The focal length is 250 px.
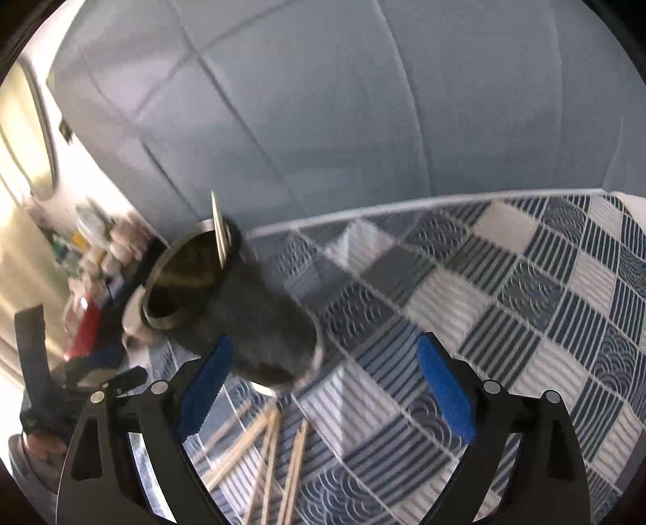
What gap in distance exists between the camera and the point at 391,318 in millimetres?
256

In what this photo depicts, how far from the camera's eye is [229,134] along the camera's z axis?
0.934 feet

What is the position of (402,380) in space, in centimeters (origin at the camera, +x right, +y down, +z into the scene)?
(7.7, 10.6, 21.1)

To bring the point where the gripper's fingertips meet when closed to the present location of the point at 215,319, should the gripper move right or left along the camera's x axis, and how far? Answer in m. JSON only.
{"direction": "left", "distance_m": 0.070}

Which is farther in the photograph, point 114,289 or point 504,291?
point 114,289

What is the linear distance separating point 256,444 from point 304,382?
0.10 metres

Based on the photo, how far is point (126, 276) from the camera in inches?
18.41

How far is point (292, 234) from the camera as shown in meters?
0.41

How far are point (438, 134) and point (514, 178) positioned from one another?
0.14 metres

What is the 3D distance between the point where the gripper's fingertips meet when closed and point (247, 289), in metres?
0.07

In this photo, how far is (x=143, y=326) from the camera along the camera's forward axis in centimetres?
33.2

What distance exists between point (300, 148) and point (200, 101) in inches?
6.18

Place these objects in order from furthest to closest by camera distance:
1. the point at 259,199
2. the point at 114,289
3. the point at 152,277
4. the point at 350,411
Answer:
1. the point at 114,289
2. the point at 259,199
3. the point at 350,411
4. the point at 152,277

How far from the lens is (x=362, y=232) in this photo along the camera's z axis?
13.81 inches

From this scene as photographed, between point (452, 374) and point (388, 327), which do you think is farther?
point (388, 327)

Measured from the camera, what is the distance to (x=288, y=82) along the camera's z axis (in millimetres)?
219

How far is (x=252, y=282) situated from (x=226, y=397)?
19.4 centimetres

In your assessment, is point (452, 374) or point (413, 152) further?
point (413, 152)

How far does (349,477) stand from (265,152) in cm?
39.1

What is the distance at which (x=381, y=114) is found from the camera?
9.35 inches

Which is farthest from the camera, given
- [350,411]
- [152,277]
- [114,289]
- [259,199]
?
[114,289]

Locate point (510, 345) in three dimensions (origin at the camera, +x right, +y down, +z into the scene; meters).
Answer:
(0.184, 0.075, 0.182)

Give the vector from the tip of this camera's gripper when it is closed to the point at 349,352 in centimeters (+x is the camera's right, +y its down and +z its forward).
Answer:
(2.8, 5.2, 12.1)

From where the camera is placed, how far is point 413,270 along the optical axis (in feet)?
0.92

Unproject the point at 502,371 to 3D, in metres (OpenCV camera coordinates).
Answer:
(0.169, 0.096, 0.172)

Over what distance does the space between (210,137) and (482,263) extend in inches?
15.39

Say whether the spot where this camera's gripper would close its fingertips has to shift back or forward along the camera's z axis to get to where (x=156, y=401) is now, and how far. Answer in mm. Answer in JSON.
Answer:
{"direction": "back", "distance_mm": 71}
